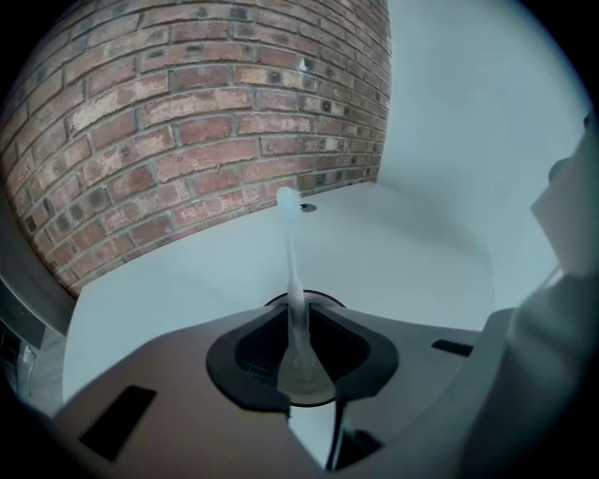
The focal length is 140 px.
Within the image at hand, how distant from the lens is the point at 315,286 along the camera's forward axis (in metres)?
0.221

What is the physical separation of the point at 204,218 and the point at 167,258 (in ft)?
0.435

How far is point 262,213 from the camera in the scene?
388 mm

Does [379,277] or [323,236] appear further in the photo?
[323,236]

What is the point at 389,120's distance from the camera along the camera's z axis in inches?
19.96

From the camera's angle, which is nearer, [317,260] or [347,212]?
[317,260]

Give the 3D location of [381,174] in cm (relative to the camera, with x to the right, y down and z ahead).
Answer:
(45.8, -35.4, 68.1)

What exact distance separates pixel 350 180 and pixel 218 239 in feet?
1.852

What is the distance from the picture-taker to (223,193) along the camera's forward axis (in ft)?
1.039

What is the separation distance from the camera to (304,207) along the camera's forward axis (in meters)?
0.420

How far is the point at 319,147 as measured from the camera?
0.404m

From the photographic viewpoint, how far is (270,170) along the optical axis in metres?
0.358

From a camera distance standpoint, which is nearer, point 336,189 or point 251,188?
point 251,188

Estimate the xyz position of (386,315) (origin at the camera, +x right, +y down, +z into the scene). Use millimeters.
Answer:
(132, 117, 178)

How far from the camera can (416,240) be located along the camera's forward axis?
31.0cm

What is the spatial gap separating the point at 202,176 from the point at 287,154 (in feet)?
0.750

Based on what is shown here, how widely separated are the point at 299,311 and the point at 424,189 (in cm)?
82.6
